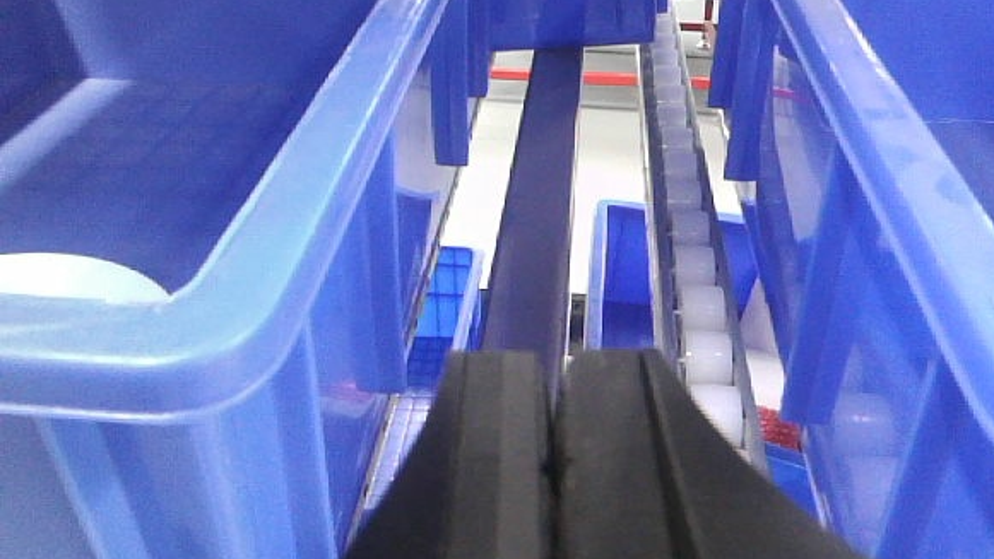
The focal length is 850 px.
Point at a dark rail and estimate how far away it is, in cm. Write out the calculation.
Pixel: (534, 211)
Edge pixels: (504, 204), (572, 214)
Size in pixels = √((572 − 504)² + (214 − 204)²) = 69 px
Physical size ≈ 4.0 cm
Distance = focal length × physical size / size in pixels = 850 × 4.0 / 69 = 49.3 cm
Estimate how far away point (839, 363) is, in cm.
30.9
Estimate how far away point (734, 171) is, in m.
0.50
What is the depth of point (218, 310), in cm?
16.3
